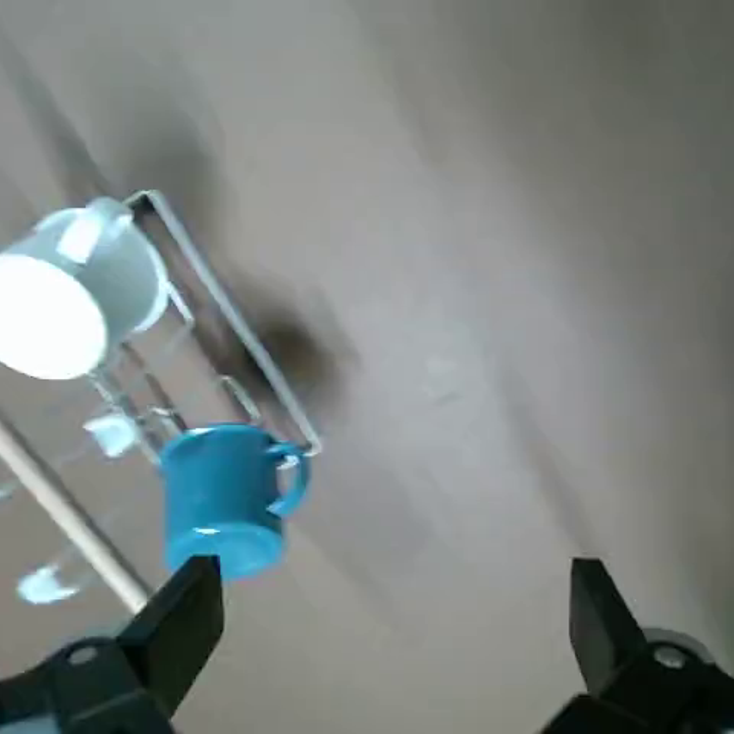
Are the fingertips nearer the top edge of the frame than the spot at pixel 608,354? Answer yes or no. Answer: No.
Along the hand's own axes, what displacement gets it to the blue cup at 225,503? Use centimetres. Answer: Left: 10.6 centimetres, then down: 4.0 centimetres, then forward: 16.0 centimetres.
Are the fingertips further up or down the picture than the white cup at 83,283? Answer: Down.
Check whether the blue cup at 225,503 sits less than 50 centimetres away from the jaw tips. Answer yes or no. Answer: Yes.
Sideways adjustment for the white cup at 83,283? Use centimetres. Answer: Left: 16.0 centimetres.
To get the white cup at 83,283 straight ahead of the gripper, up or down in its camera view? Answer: Up.
